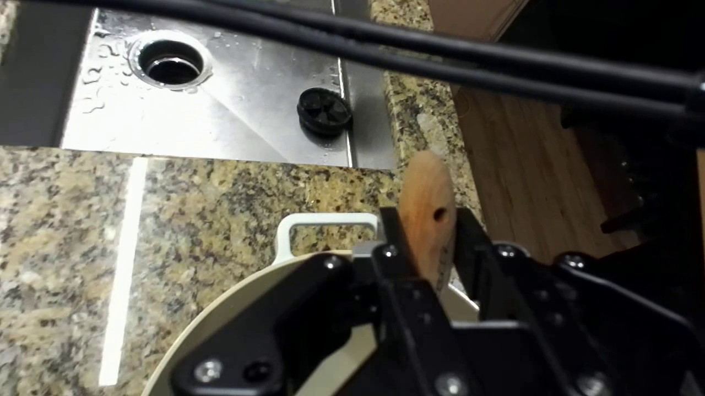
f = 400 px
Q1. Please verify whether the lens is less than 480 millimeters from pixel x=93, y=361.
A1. Yes.

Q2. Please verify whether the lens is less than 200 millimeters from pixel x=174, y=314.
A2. No.

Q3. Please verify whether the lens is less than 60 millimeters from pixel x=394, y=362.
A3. No.

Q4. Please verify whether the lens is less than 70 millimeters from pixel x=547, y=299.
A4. No.

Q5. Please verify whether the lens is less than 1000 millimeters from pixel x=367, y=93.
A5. Yes.

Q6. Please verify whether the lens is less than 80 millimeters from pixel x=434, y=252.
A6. No.

